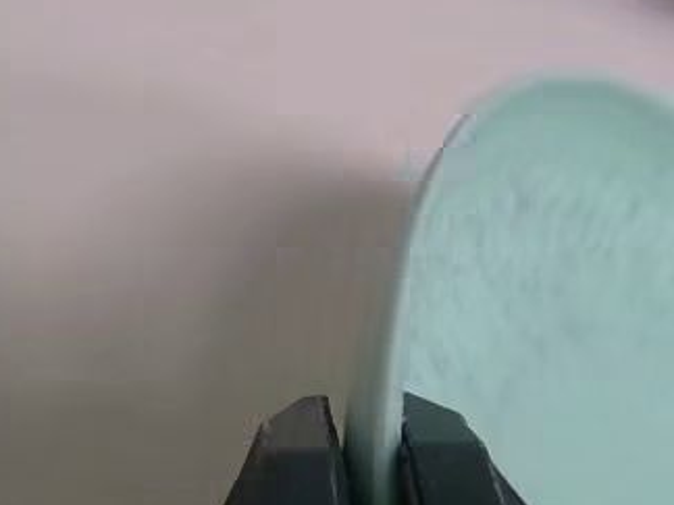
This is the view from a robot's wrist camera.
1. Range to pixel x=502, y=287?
About 0.150 meters
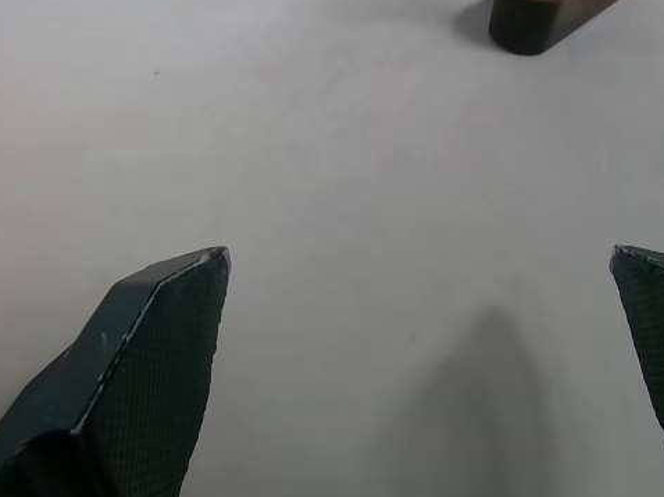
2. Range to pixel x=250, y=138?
About 0.151 meters
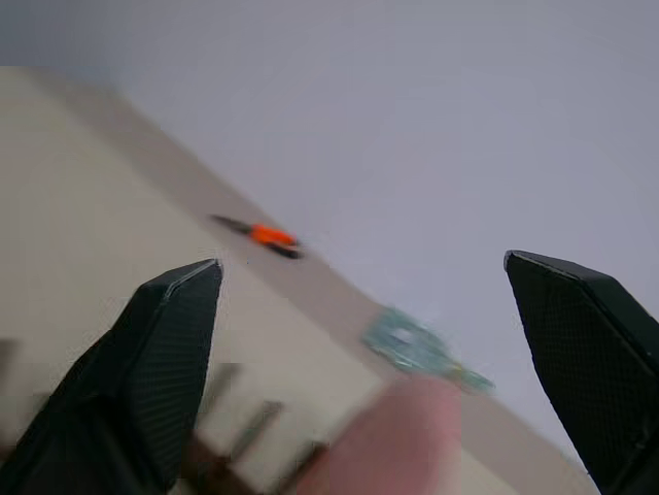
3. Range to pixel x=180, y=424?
About 0.075 meters
